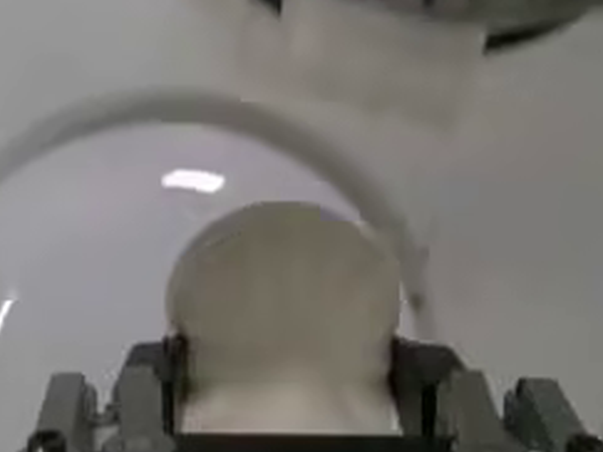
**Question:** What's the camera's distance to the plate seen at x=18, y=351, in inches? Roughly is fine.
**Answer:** 19 in, roughly.

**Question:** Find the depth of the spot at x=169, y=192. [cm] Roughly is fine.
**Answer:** Its depth is about 49 cm.

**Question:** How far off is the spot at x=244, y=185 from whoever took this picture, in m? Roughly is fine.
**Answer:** 0.50 m or so.

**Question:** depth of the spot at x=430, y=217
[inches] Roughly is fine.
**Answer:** About 21 in from the camera.

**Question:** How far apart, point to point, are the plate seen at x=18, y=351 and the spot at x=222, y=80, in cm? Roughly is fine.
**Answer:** Around 21 cm, point to point.

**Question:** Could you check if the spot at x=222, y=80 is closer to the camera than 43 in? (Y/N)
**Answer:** Y

